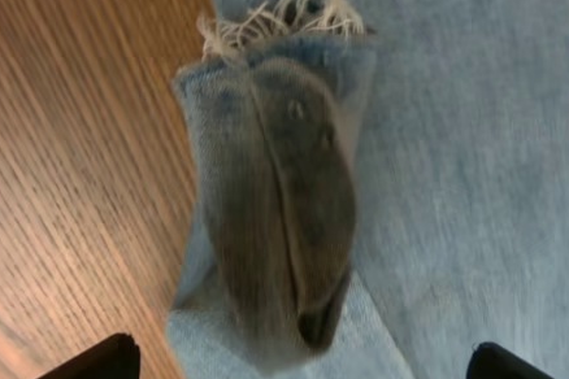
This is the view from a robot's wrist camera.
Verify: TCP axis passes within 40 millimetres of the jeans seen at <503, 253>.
Nope.
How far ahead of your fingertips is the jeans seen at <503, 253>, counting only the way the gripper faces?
Approximately 87 millimetres.
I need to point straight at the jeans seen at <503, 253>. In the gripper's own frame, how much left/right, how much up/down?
Right by 87 millimetres, down by 27 millimetres.
